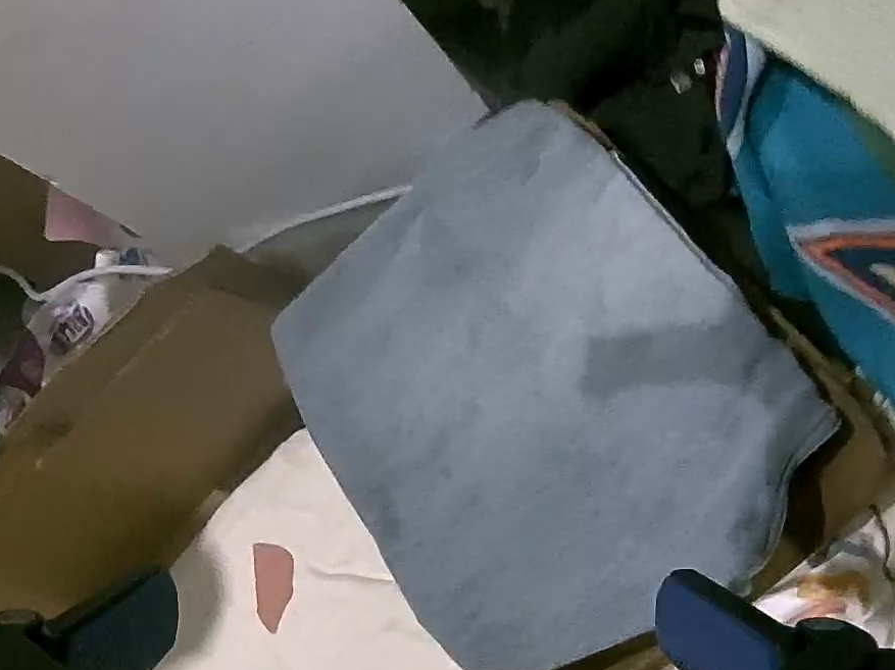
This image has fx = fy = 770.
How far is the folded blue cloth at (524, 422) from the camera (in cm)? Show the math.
Real size ≈ 25.6 cm
Endpoints: (371, 534), (727, 275)
Size in the image = √((727 - 371)² + (534 - 275)²) = 440 px
Depth = focal length · real size / size in the image = 770 · 25.6 / 440 = 44.8 cm
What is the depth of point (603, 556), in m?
0.395
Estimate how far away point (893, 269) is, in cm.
28.0
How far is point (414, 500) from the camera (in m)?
0.446
